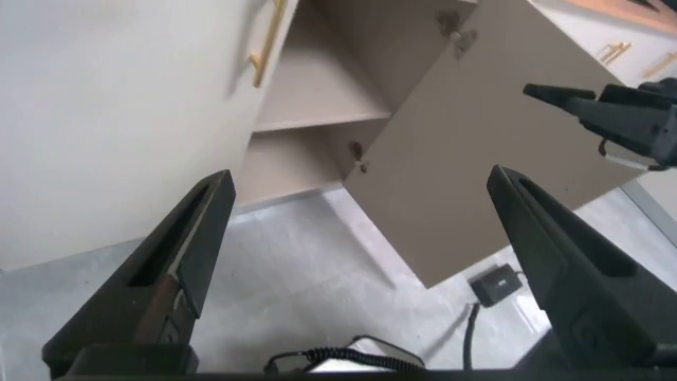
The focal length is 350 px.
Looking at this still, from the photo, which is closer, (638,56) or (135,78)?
(135,78)

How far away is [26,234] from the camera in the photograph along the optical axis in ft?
1.76

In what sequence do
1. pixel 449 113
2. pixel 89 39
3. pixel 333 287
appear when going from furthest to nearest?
pixel 333 287, pixel 449 113, pixel 89 39

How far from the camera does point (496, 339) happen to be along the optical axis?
1158mm

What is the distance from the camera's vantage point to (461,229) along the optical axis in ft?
2.58

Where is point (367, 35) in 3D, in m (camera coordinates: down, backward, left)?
(-0.382, -0.829, -0.073)

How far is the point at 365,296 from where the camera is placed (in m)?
1.01

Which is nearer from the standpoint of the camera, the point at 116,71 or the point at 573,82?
the point at 116,71

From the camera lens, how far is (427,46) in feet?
2.34

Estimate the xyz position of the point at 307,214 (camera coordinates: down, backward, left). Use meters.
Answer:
(0.063, -1.059, 0.092)

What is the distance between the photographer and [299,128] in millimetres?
1036

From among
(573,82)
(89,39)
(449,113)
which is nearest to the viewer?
(89,39)

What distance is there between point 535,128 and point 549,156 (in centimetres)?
5.4

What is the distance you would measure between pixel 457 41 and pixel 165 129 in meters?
0.54

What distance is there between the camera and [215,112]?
0.51 meters

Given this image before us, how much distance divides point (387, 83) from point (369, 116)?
3.99 inches

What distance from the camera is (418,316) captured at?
1.05 meters

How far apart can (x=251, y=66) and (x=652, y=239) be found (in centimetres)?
260.6

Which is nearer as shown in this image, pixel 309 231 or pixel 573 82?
pixel 573 82

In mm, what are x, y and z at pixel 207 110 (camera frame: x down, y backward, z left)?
(-120, -495, 186)

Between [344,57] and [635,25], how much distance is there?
0.82m

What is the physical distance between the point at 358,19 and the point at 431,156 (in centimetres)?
38.1

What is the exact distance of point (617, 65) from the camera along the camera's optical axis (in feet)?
3.75
